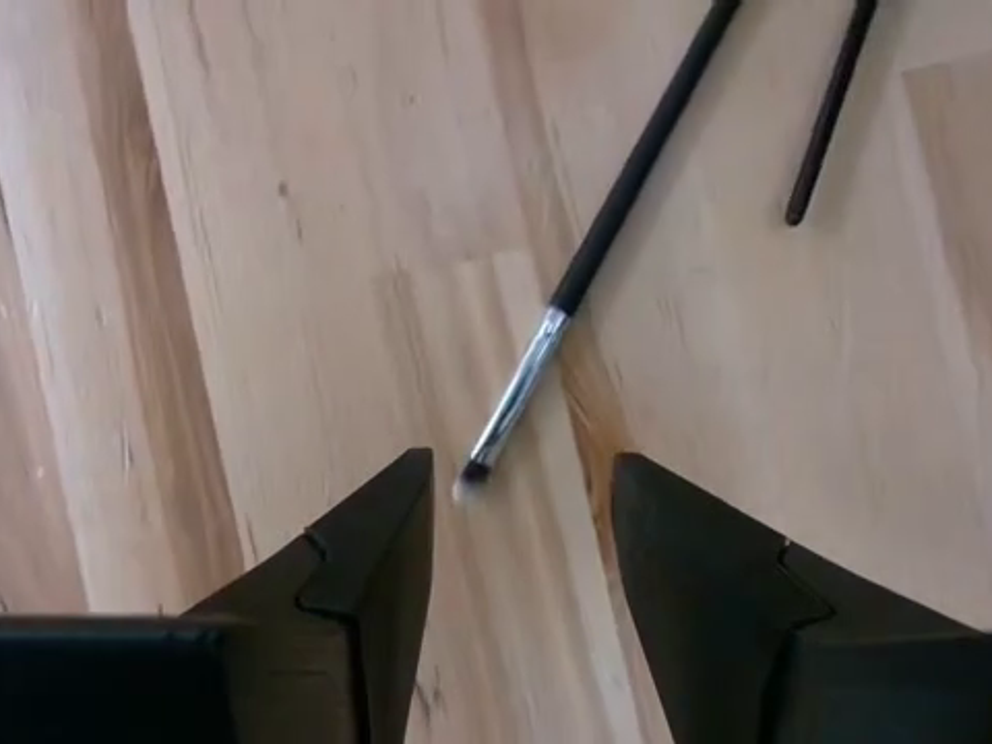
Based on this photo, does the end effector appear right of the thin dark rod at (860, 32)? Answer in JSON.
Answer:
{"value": false}
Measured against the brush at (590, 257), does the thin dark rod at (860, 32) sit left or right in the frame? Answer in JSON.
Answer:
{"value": "right"}
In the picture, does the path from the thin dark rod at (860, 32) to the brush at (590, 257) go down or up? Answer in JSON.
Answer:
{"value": "down"}
